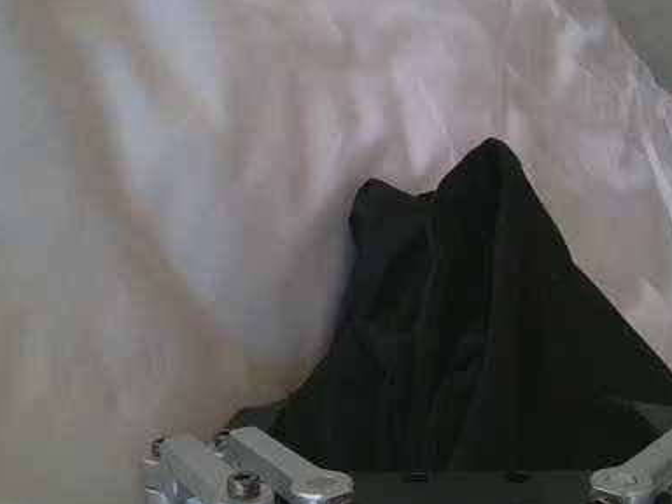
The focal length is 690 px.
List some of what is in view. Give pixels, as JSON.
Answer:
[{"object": "black shirt", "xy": [482, 296]}]

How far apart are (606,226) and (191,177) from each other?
1.331ft

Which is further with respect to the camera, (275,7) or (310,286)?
(275,7)

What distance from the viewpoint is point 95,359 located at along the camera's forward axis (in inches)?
6.33

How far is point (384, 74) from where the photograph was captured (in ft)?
1.029

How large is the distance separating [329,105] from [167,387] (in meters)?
0.135

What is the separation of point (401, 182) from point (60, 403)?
0.167 metres

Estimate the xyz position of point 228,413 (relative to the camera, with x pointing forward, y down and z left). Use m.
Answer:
(0.187, 0.043, 0.028)

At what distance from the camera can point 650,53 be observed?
3378mm

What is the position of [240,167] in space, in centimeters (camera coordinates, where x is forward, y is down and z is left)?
(21.6, -2.6, 2.9)

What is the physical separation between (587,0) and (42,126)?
42.68 inches

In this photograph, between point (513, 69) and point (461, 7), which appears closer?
point (461, 7)

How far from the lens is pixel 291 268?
219 mm

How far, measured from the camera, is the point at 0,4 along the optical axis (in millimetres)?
175

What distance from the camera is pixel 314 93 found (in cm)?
26.3

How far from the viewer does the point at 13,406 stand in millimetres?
145

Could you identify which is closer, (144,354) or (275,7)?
(144,354)

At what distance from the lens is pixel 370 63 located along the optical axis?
12.17 inches
